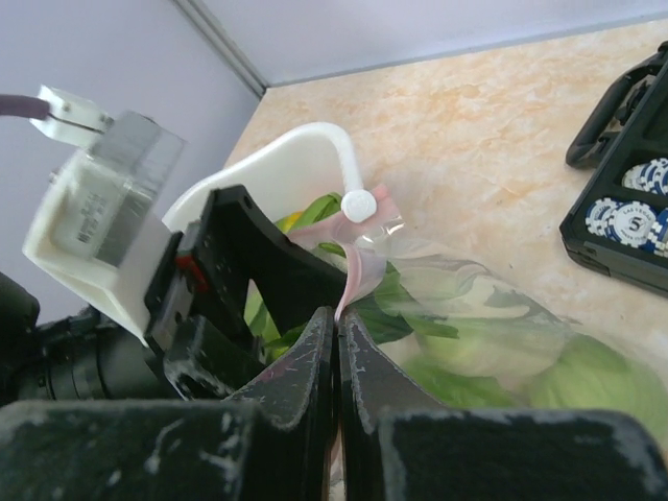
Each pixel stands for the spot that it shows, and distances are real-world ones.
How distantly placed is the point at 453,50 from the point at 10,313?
0.692 metres

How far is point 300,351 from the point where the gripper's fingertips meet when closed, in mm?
45

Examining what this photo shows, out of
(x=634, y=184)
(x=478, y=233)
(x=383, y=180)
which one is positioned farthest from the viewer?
(x=383, y=180)

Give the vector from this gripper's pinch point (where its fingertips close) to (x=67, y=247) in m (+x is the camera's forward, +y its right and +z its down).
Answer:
(0.002, -0.089, -0.022)

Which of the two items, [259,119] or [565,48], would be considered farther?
[259,119]

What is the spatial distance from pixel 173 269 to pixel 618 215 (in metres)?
0.356

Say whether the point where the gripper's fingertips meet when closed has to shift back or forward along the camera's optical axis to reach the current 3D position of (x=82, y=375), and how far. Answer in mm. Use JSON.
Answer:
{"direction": "forward", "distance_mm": 40}

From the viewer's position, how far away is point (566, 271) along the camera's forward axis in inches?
16.82

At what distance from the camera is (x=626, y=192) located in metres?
0.381

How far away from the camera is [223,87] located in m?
0.928

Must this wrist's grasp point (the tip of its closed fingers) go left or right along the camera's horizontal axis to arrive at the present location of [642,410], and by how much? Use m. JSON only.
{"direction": "right", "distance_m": 0.216}

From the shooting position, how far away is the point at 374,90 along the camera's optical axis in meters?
0.743

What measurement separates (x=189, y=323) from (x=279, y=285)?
0.078m

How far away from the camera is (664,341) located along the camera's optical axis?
1.168 ft

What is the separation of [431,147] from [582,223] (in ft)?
0.852

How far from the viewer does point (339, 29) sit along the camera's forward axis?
0.767 meters

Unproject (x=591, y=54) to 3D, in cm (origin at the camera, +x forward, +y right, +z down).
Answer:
(54.3, 31.8, -24.2)

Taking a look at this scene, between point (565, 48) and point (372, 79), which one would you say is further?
point (372, 79)

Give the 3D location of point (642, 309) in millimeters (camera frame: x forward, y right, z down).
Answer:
(376, 266, 51)

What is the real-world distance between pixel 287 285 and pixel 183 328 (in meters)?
0.080

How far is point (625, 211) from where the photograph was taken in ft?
1.210

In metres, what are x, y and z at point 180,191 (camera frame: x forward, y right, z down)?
(0.875, -0.294, -0.113)

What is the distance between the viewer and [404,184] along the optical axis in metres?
0.599

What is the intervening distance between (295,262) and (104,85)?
0.687 metres

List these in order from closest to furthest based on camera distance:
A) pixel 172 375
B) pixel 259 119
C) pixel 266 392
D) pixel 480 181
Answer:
pixel 266 392 → pixel 172 375 → pixel 480 181 → pixel 259 119

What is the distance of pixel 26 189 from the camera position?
681mm
